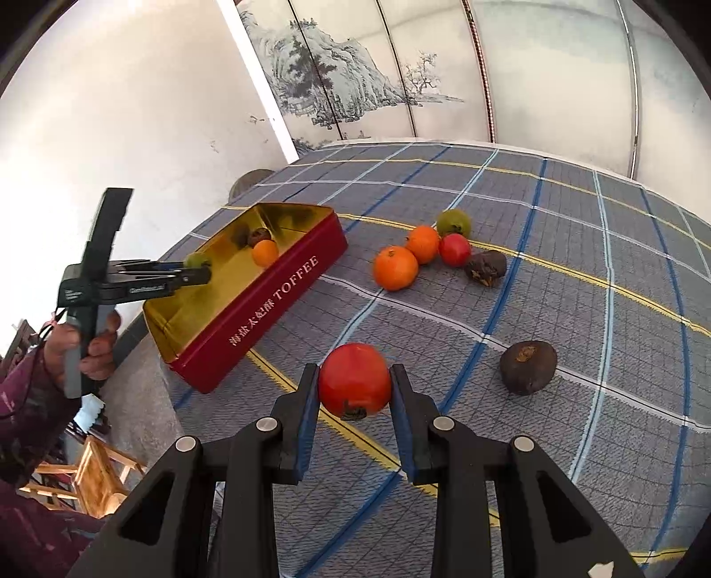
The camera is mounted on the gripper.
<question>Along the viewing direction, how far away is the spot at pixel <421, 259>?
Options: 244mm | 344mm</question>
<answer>244mm</answer>
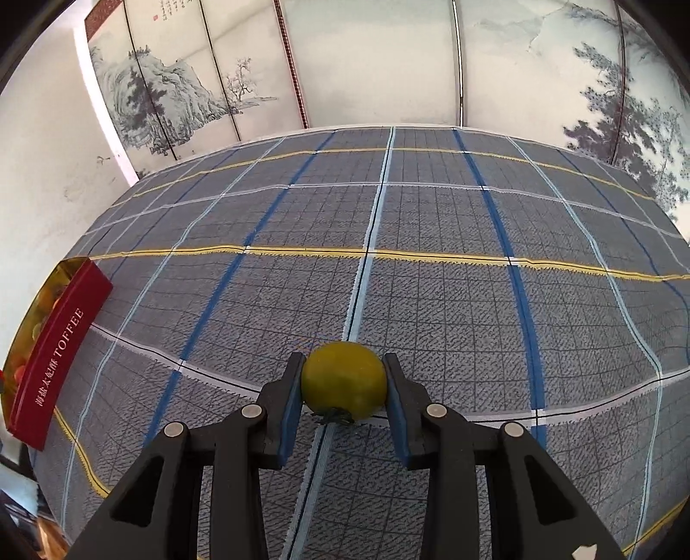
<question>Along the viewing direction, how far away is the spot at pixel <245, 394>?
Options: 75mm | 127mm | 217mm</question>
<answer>127mm</answer>
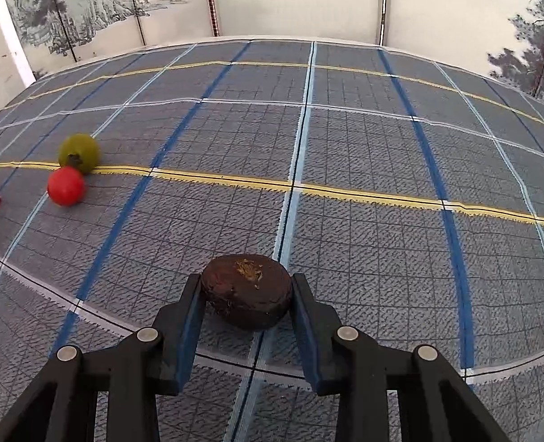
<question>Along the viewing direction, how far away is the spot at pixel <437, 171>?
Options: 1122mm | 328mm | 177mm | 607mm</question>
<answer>177mm</answer>
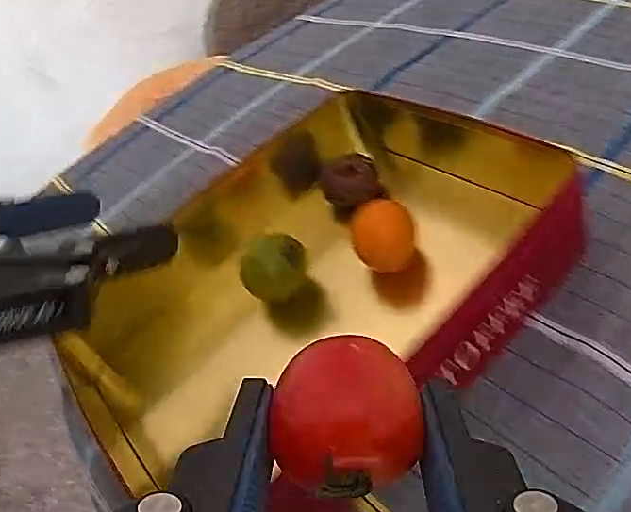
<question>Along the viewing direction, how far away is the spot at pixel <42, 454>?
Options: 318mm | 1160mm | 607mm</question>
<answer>1160mm</answer>
